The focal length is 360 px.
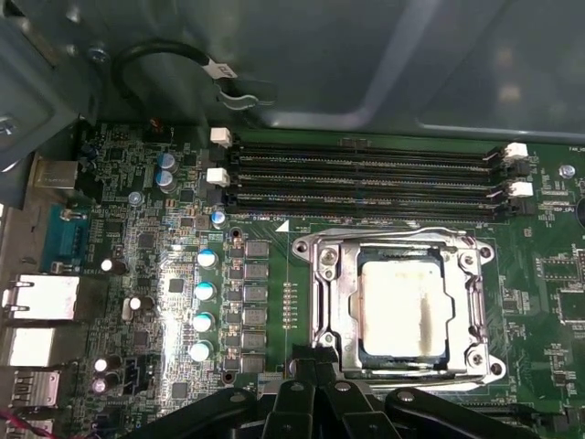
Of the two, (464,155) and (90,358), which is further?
(464,155)

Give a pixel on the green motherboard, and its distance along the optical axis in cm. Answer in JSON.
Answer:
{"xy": [146, 246], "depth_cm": 17.6}

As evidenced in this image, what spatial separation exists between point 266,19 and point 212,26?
0.067ft

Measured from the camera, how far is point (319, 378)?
0.417ft

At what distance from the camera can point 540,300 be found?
184mm

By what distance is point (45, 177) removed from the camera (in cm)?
15.4

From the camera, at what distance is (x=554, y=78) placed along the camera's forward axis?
152mm

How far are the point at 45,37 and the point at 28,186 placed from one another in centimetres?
6.5

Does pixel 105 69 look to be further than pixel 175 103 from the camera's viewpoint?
No

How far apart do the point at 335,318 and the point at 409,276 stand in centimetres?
4.2

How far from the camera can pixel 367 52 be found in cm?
14.1

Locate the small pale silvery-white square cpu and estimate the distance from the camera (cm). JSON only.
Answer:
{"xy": [399, 311], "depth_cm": 17.0}

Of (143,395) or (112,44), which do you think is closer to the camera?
(112,44)

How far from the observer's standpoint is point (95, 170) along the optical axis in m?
0.183

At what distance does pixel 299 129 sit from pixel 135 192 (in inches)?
3.60

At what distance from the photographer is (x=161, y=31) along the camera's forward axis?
13.1cm

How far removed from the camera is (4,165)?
0.130 meters

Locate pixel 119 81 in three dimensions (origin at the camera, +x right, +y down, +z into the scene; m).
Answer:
(-0.070, -0.058, 0.145)

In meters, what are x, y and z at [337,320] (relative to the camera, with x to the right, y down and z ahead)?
(0.021, 0.045, 0.169)
